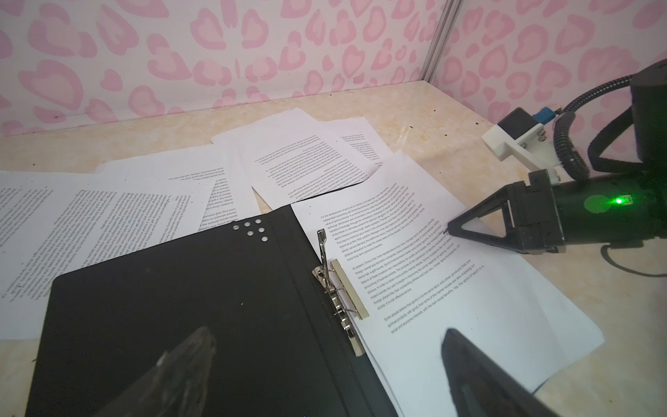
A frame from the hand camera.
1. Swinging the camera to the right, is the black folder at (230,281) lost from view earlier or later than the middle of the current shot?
earlier
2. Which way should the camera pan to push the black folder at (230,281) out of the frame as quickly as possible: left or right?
right
